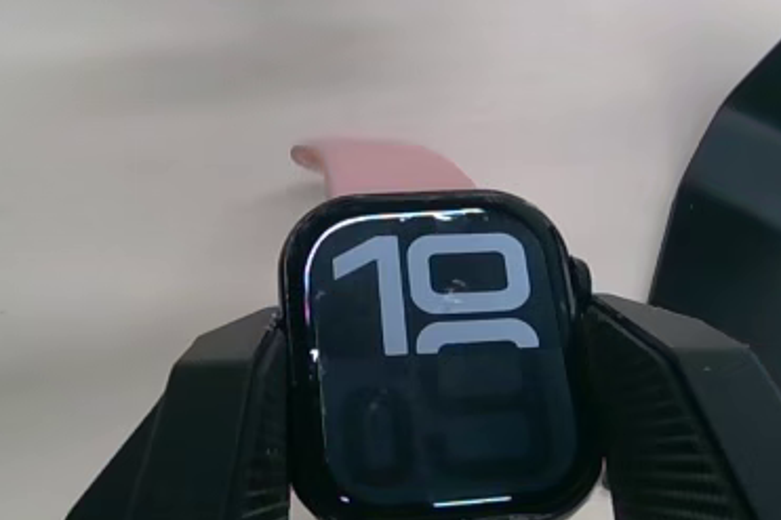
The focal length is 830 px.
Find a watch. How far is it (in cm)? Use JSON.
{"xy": [441, 413], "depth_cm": 8.9}
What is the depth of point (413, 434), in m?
0.088
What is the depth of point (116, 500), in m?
0.063
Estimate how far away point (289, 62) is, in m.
0.228
